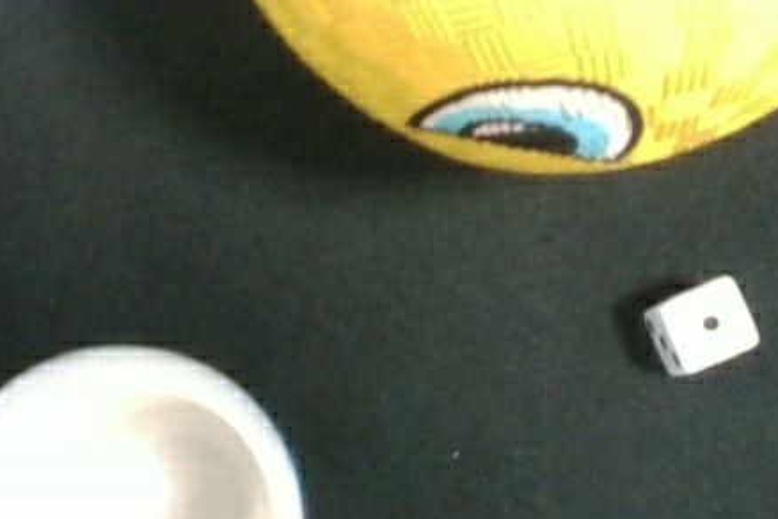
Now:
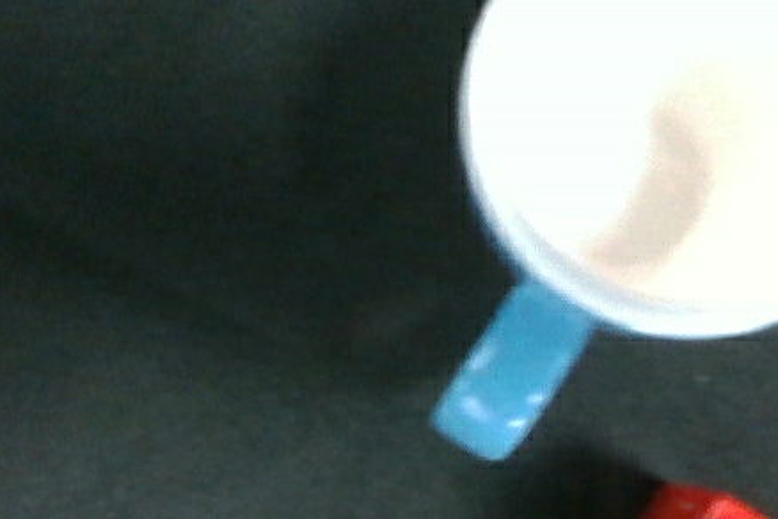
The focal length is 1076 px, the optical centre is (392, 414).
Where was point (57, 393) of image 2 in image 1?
out of view
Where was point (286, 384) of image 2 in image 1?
out of view
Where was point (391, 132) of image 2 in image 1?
out of view
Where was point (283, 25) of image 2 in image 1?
out of view
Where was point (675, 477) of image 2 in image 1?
out of view
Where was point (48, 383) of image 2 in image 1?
out of view
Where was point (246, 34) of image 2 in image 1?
out of view
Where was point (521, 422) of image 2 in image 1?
out of view
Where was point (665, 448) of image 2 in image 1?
out of view
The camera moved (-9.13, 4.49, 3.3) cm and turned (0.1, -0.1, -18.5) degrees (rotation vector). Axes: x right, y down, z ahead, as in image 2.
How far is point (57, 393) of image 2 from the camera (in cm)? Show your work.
Match in image 1: out of view, so can't triangulate
Depth ≈ 20.7 cm
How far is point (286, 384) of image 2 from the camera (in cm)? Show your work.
Match in image 1: out of view, so can't triangulate
Depth ≈ 20.6 cm
